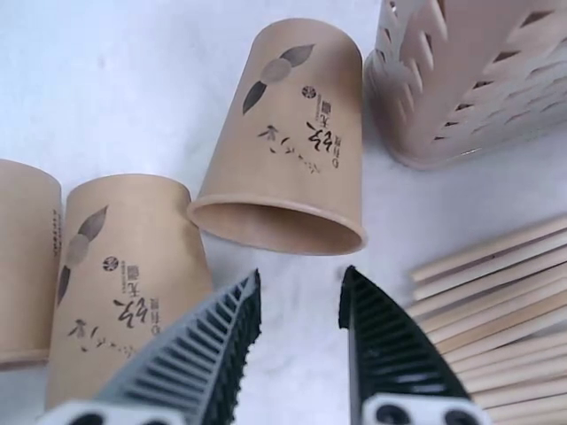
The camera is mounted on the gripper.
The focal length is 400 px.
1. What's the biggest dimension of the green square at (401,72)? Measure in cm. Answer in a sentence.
I can't tell, because I don't see any green square.
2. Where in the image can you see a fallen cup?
(283,150)
